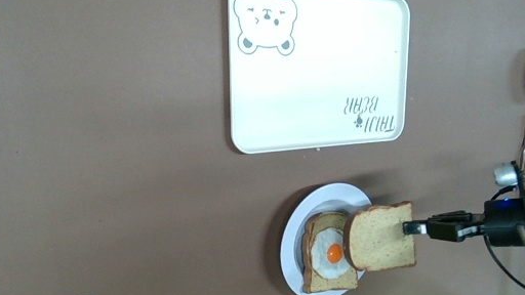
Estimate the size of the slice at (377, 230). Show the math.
True size ≈ 11.4 cm
Edges: (376, 205), (381, 269)
Size in pixels = √((381 − 376)² + (269 − 205)²) = 64 px
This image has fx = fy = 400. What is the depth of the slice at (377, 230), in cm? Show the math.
Depth = focal length × true size / size in pixels = 400 × 11.4 / 64 = 71.2 cm
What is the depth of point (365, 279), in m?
0.819
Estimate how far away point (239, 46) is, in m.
0.611
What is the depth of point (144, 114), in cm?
56.2
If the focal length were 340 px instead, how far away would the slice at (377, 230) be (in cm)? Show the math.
Depth = focal length × true size / size in pixels = 340 × 11.4 / 64 = 60.6 cm
